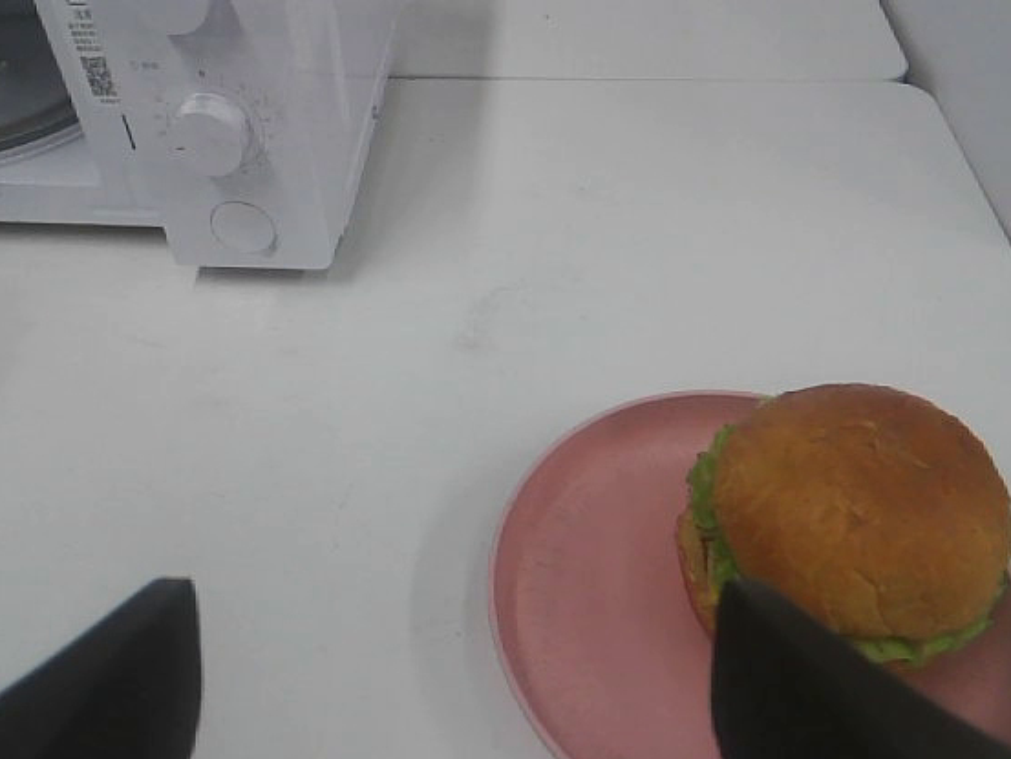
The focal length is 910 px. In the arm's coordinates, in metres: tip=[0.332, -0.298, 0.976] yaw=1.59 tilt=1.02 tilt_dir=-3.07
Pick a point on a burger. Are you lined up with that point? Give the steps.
Burger: pixel (852, 514)
Spot straight below the gripper: below the image
Error right in the image ~ 0.122 m
Error up in the image ~ 0.107 m
Image right, in the arm's axes = (cos(yaw), sin(yaw)) = (cos(1.59), sin(1.59)) = (-0.019, 1.000)
Image up, in the arm's axes = (-sin(yaw), cos(yaw)) = (-1.000, -0.019)
Move = error right * image right + error up * image up = 0.122 * (-0.019, 1.000) + 0.107 * (-1.000, -0.019) = (-0.109, 0.120) m
Target = tip + move = (0.332, -0.298) + (-0.109, 0.120) = (0.223, -0.178) m
Distance to move = sqrt((-0.109)**2 + 0.120**2) = 0.162 m
Lined up (within 0.02 m)? 0.162 >= 0.02, so no
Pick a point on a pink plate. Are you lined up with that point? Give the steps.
Pink plate: pixel (606, 641)
Spot straight below the gripper: below the image
Error right in the image ~ 0.045 m
Error up in the image ~ 0.102 m
Image right, in the arm's axes = (cos(yaw), sin(yaw)) = (cos(1.59), sin(1.59)) = (-0.019, 1.000)
Image up, in the arm's axes = (-sin(yaw), cos(yaw)) = (-1.000, -0.019)
Move = error right * image right + error up * image up = 0.045 * (-0.019, 1.000) + 0.102 * (-1.000, -0.019) = (-0.103, 0.043) m
Target = tip + move = (0.332, -0.298) + (-0.103, 0.043) = (0.229, -0.255) m
Distance to move = sqrt((-0.103)**2 + 0.043**2) = 0.112 m
Lined up (within 0.02 m)? 0.112 >= 0.02, so no
